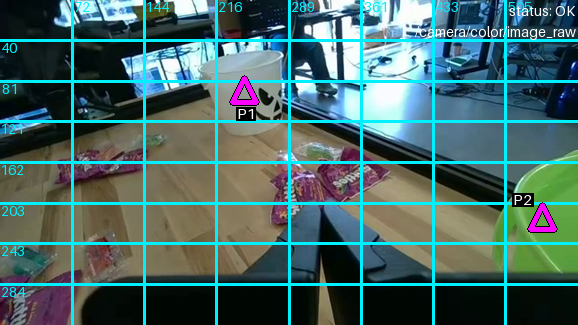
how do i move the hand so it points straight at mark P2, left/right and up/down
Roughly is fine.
To aim the arm at mark P2, jog it 132 mm right and 32 mm down.
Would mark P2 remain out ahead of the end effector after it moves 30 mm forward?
yes
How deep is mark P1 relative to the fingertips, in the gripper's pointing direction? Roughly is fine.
The gripper's remaining advance to be level with mark P1 is 380 mm.
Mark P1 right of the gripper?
no
